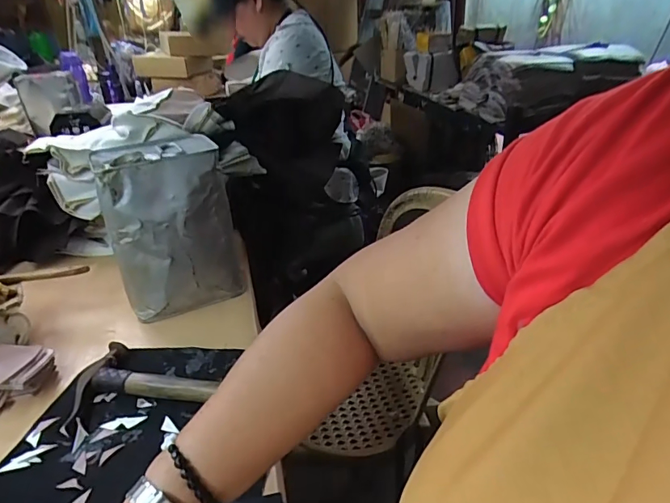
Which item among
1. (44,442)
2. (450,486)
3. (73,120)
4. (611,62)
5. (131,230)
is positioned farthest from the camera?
(611,62)

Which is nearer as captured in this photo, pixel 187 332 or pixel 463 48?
pixel 187 332

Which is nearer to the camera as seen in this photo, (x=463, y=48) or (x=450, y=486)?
(x=450, y=486)

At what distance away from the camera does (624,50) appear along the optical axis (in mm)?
1876

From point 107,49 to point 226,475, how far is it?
66.26 inches

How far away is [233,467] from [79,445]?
25.9 cm

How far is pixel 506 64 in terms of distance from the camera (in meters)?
1.94

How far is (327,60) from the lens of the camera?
1.15 meters

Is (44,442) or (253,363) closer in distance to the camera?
(253,363)

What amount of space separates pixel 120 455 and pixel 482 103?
2094 mm

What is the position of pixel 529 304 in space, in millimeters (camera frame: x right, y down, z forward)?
(86, 23, 199)

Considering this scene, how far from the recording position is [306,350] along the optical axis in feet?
1.05

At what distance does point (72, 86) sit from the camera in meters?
1.30

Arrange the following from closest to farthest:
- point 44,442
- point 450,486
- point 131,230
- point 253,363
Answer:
point 450,486
point 253,363
point 44,442
point 131,230

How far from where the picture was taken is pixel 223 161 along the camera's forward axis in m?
0.82

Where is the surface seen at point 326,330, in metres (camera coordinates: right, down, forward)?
(-0.006, 0.057, 0.326)

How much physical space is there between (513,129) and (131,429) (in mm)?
1883

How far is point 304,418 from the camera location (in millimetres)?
314

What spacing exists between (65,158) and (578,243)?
0.81 metres

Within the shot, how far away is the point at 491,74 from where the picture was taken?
206.2cm

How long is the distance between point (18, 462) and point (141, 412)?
0.11m

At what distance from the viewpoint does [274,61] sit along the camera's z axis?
3.605 feet

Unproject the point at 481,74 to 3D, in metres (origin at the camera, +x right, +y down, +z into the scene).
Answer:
(0.685, -0.827, 2.136)
